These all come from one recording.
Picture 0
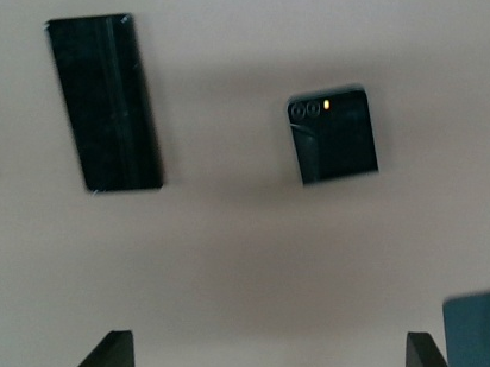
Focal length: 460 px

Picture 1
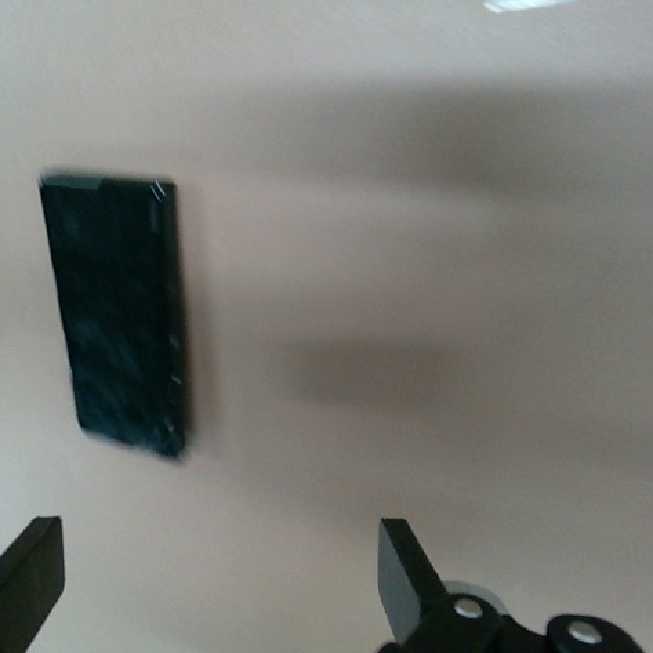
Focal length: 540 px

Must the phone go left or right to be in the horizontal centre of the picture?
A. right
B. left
A
